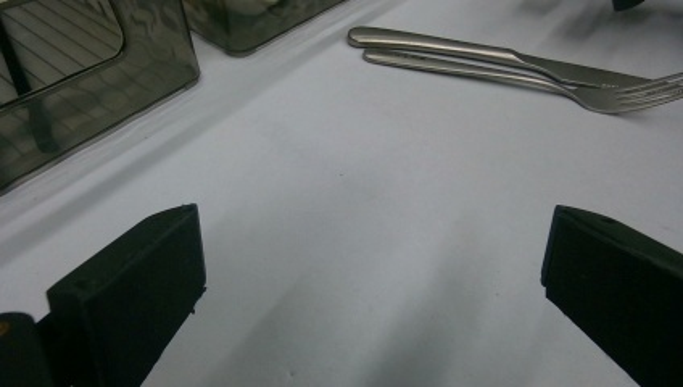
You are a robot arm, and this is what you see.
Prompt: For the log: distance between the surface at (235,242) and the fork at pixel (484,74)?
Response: 17.7 centimeters

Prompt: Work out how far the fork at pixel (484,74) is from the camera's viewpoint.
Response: 21.5 centimeters

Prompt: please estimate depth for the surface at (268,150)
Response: 16.8 centimeters

